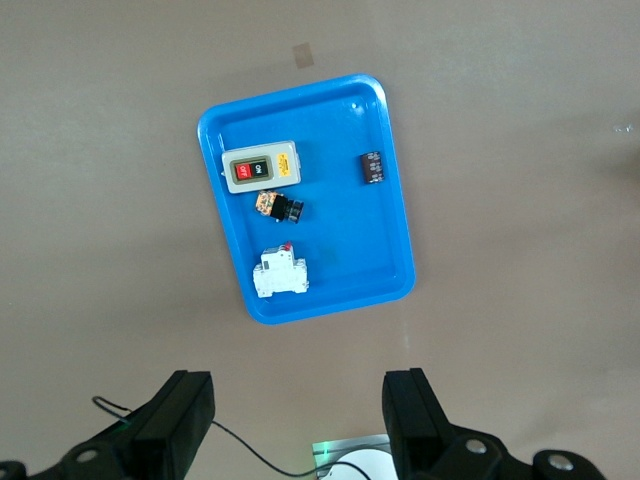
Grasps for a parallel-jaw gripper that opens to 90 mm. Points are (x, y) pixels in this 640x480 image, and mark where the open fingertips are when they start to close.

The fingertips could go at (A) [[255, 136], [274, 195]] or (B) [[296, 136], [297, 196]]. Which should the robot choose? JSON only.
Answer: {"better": "A", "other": "off_balance"}

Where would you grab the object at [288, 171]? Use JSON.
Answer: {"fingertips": [[258, 138], [269, 193]]}

